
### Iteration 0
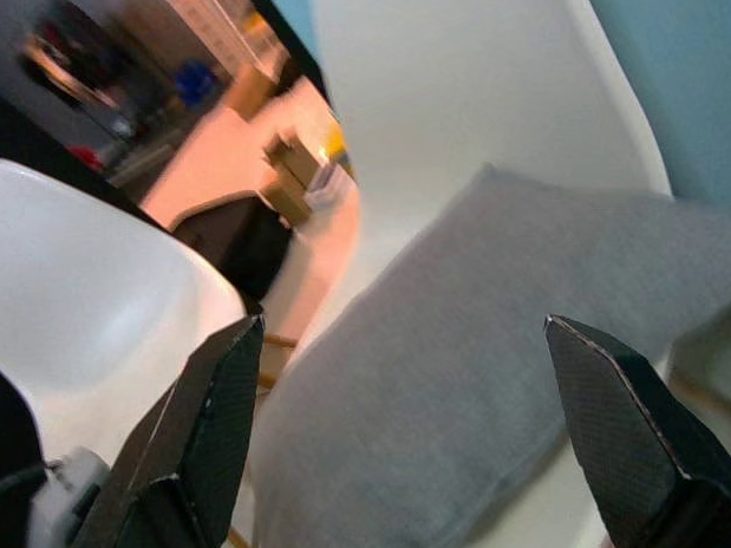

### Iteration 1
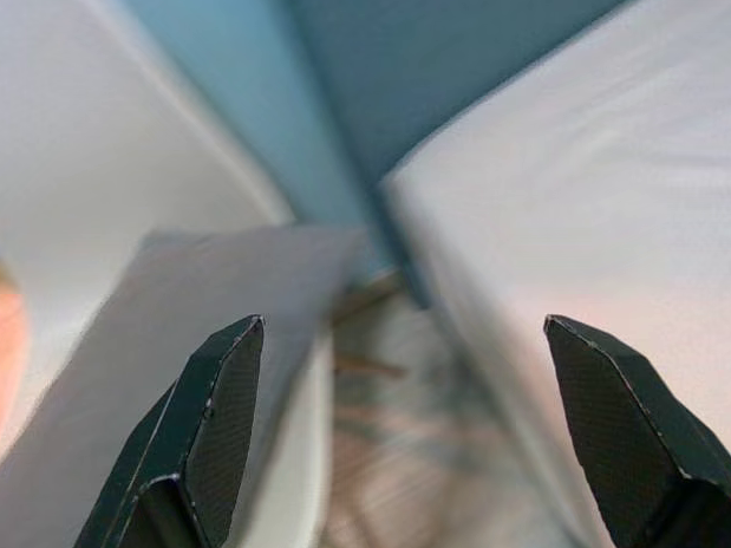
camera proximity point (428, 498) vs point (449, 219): Point (449, 219).
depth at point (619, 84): 20.1 in.
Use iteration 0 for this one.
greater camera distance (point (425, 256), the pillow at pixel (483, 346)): Point (425, 256).
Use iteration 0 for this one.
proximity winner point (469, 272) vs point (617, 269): Point (617, 269).
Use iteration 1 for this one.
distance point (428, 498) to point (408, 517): 1.7 in.
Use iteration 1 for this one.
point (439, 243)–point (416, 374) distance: 18.0 in.
